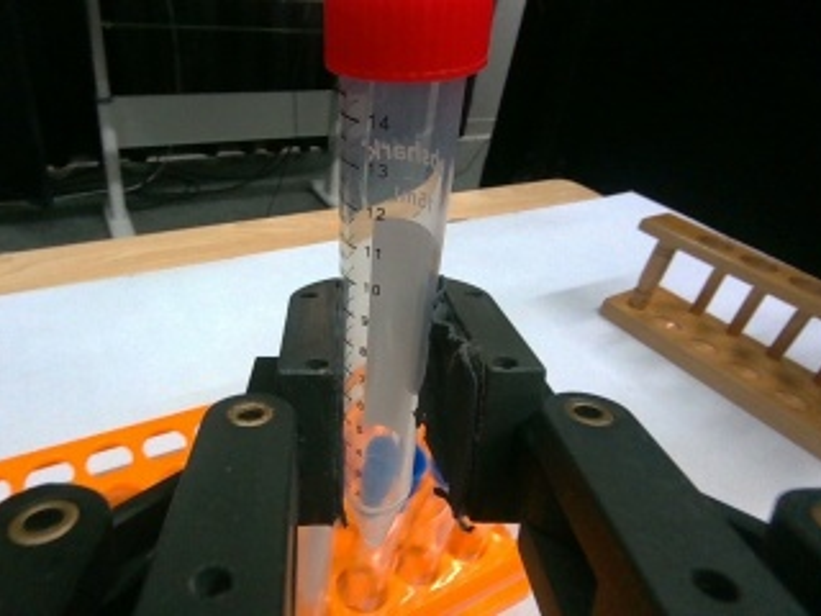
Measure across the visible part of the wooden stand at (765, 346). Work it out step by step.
Real size ≈ 8.9 cm
Opposite edges: (732, 398), (810, 277)
Apparent size = √((810 − 732)² + (398 − 277)²) = 144 px
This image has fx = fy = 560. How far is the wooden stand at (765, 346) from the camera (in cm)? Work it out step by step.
Distance from the camera = focal length × real size / apparent size = 560 × 8.9 / 144 = 34.6 cm
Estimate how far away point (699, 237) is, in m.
0.383
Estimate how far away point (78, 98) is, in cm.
192.1
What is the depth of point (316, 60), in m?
2.112
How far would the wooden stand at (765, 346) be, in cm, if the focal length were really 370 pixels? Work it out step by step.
Distance from the camera = focal length × real size / apparent size = 370 × 8.9 / 144 = 22.9 cm
